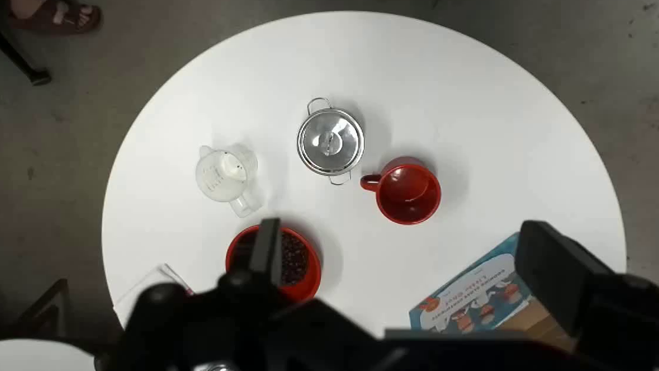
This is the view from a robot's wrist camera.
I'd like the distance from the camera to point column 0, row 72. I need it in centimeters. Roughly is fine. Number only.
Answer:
165
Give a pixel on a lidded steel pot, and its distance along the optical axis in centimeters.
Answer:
column 330, row 142, 64 cm
